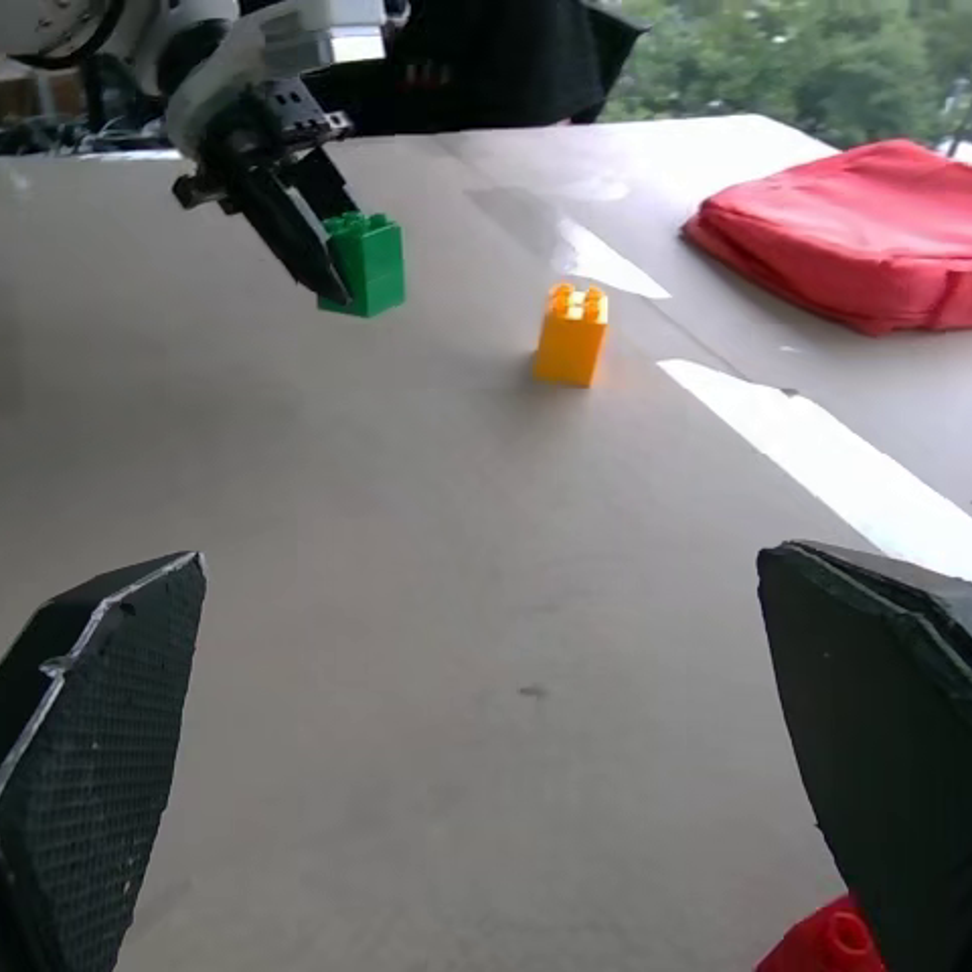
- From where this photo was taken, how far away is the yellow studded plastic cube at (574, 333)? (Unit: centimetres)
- 39.4 centimetres
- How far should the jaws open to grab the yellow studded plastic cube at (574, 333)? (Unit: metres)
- 0.029 metres
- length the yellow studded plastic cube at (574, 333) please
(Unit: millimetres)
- 46 millimetres
